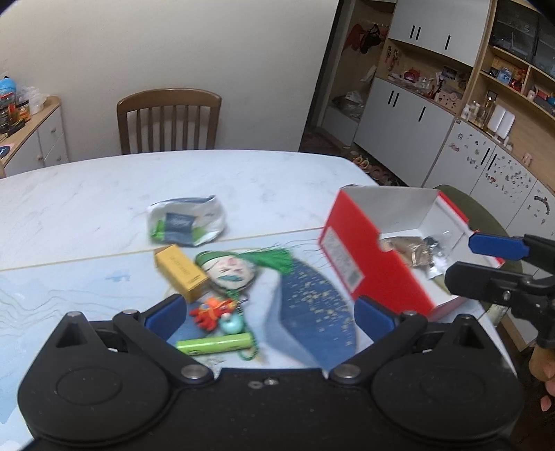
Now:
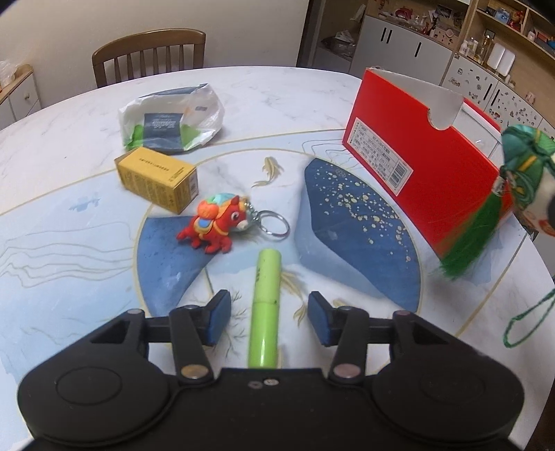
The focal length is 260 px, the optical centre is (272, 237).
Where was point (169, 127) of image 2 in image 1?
[184, 225]
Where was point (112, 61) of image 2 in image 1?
[134, 112]
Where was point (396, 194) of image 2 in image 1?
[351, 291]
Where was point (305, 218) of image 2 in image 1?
[275, 310]
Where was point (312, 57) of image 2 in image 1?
[322, 117]
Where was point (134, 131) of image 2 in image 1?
[157, 224]
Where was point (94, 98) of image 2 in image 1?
[118, 166]
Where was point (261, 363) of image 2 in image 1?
hidden
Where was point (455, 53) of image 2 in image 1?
[456, 117]
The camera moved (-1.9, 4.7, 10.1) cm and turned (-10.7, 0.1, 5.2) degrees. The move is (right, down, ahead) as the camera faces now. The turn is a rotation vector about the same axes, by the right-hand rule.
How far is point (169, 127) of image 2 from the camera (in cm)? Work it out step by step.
Match in image 1: (184, 225)
Lens distortion: too large to triangulate
Estimated depth ≈ 23.7 cm
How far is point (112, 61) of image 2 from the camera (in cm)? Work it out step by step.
Match in image 1: (134, 112)
Lens distortion: too large to triangulate
Estimated depth ≈ 67.1 cm
